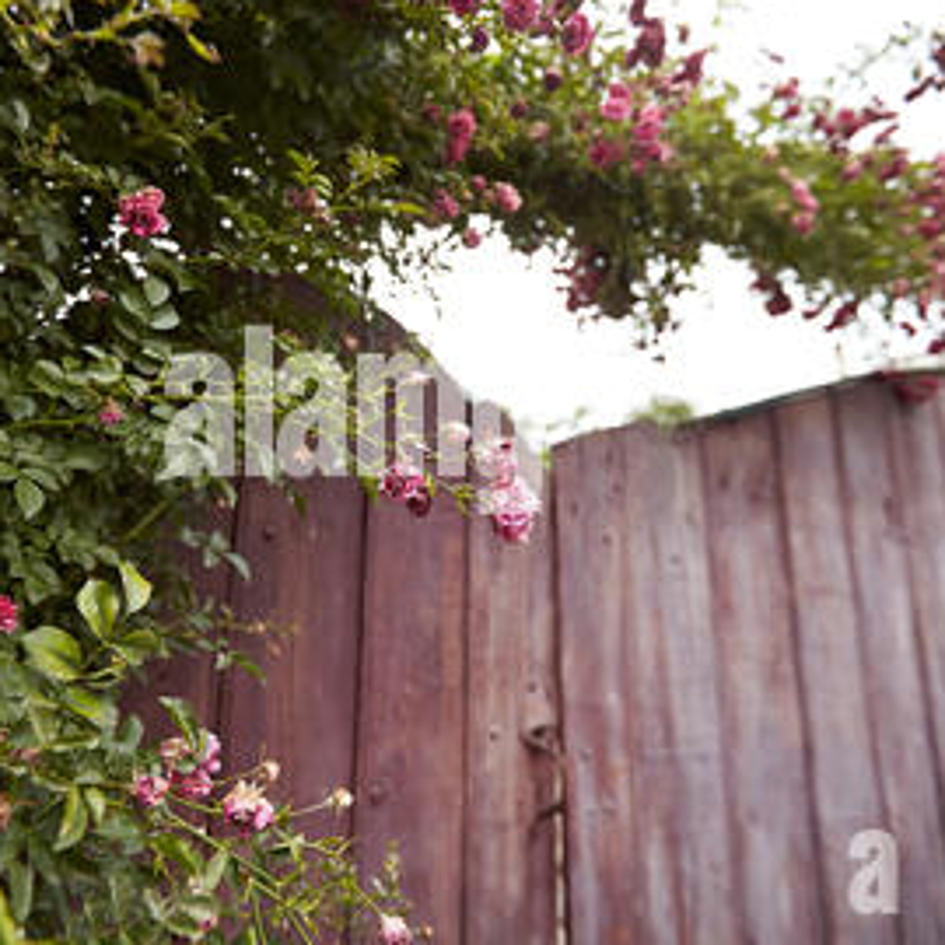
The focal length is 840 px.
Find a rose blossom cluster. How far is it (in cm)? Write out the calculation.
Position in the image: (204, 782)
Edge pixels: (138, 778), (274, 806)
Apparent size = √((274 − 138)² + (806 − 778)²) = 139 px
Actual size ≈ 10.3 cm
Depth = focal length × actual size ÷ apparent size = 840 × 10.3 ÷ 139 = 62.2 cm
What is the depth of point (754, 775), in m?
1.251
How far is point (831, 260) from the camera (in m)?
1.254
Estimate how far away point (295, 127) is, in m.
0.868
